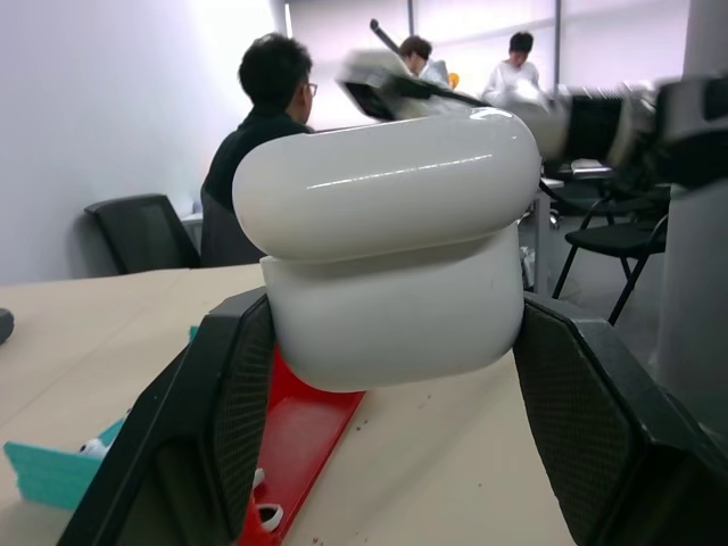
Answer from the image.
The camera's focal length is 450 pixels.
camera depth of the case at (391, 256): 8.5 centimeters.
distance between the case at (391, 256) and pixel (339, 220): 1.4 centimeters.
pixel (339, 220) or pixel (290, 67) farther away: Pixel (290, 67).
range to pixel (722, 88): 29.4 centimeters.
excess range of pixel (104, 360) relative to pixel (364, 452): 16.6 centimeters.
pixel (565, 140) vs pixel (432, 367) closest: Pixel (432, 367).
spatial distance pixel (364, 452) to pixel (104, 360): 31.2 centimeters.
